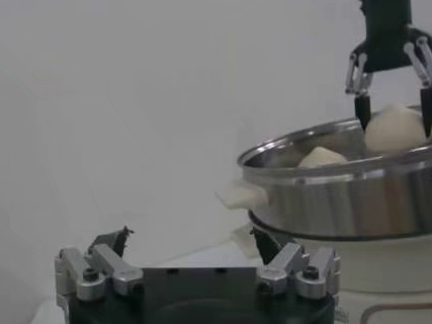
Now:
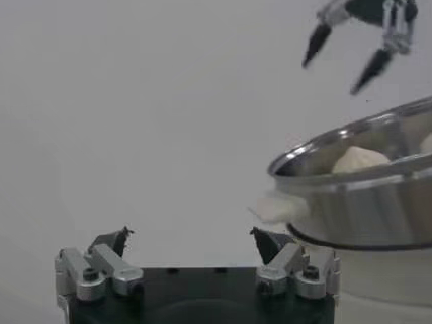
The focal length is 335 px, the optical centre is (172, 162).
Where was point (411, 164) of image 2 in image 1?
[363, 165]
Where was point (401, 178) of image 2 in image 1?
[352, 177]
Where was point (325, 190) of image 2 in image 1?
[286, 183]
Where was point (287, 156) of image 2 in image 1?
[258, 149]
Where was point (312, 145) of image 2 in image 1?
[281, 141]
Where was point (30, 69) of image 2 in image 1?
[21, 34]
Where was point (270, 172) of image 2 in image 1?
[239, 163]
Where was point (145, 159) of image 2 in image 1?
[126, 138]
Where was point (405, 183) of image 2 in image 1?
[355, 182]
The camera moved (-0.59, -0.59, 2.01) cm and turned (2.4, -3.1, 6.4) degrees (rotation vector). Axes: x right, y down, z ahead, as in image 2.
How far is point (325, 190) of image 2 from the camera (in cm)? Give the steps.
Match in image 1: (286, 183)
Lens distortion: small
Without the rotation = (286, 183) rotated by (-2.4, 3.1, -6.4) degrees = (309, 183)
Shift in x = 309 − 325 = -16 px
Pixels from centre = 309 − 172 = 137 px
Depth = (focal length × move right − pixels from centre × move ahead) / shift = (335 × (-0.59) − 137 × 2.01) / (-16) = (-197.65 − 275.37) / (-16) = -473.02 / (-16) = 29.6 cm
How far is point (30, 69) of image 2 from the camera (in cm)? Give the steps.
Match in image 1: (21, 34)
Lens distortion: small
Without the rotation = (21, 34) rotated by (-2.4, 3.1, -6.4) degrees = (32, 68)
Shift in x = 32 − 30 = 2 px, too small to triangulate
Depth ≈ 61.5 cm
